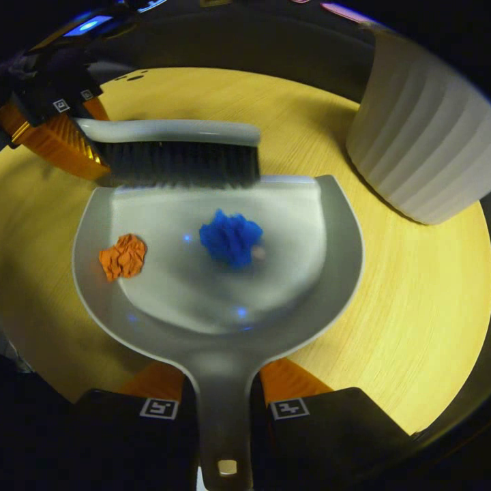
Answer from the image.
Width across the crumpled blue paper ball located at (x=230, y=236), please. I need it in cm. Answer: approx. 4.2 cm
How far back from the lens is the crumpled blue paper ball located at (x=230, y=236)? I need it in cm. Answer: approx. 15.5 cm
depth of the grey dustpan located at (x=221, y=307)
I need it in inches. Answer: approx. 5.7 in
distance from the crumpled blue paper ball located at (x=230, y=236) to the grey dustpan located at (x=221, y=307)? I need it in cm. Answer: approx. 5.7 cm
